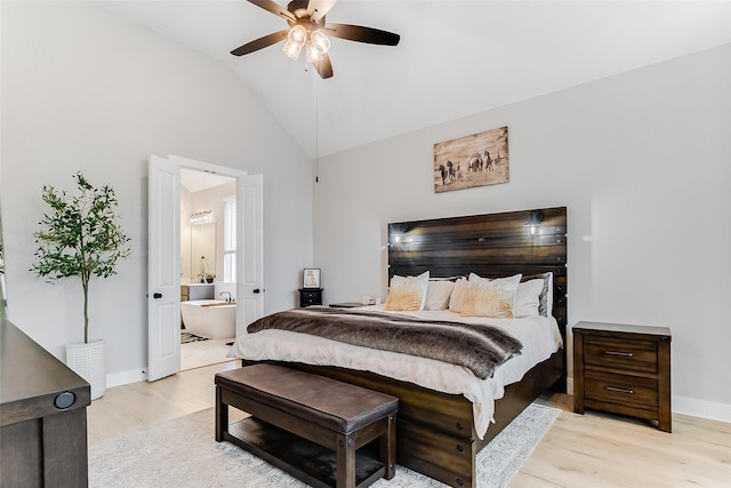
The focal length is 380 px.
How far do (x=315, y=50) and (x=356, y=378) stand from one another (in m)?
2.39

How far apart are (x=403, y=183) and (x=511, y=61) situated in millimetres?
1884

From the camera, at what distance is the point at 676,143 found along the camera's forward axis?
3.17m

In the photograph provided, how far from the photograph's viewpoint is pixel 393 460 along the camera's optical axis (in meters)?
2.17

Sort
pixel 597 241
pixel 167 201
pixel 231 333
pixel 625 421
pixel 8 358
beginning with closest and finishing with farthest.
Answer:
pixel 8 358 < pixel 625 421 < pixel 597 241 < pixel 167 201 < pixel 231 333

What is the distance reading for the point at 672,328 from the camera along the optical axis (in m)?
3.15

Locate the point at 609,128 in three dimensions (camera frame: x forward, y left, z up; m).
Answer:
(3.48, -2.22, 1.05)

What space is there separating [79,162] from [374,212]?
131 inches

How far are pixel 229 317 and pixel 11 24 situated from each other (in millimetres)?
4257

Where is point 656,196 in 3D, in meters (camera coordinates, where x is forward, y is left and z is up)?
(3.25, -2.47, 0.41)

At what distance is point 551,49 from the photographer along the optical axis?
3.45 metres

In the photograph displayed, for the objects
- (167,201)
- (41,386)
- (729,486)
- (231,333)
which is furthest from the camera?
(231,333)

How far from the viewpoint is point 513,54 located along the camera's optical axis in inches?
142

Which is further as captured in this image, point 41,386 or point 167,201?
point 167,201

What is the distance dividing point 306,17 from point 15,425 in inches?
110

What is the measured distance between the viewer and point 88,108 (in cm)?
378

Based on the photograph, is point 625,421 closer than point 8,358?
No

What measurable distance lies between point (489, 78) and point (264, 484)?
3.97m

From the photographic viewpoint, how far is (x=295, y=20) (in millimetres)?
2699

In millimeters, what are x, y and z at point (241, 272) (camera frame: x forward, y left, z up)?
(5098, 1653, -381)

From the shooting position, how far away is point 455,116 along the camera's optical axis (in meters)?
4.48

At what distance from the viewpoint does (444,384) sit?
2.07 meters

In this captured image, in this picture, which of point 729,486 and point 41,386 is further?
point 729,486
